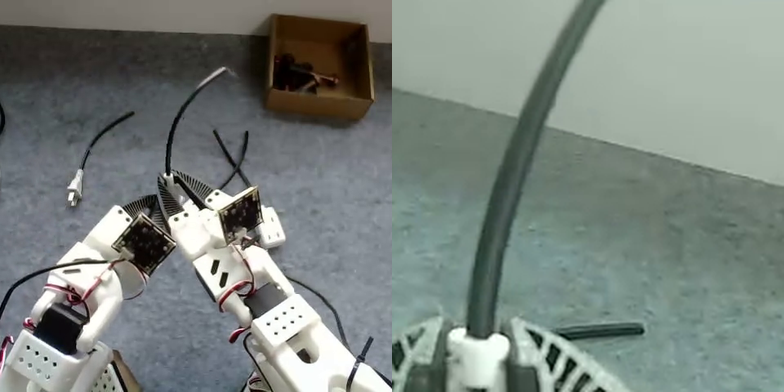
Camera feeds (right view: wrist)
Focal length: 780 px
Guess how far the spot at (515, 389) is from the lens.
4.3 in from the camera.
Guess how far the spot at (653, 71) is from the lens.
19.2 in from the camera.
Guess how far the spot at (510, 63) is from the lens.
21.5 in from the camera.
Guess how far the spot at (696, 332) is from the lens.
13.8 in from the camera.
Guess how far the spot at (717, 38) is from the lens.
18.0 in from the camera.
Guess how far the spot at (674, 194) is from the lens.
18.2 in from the camera.
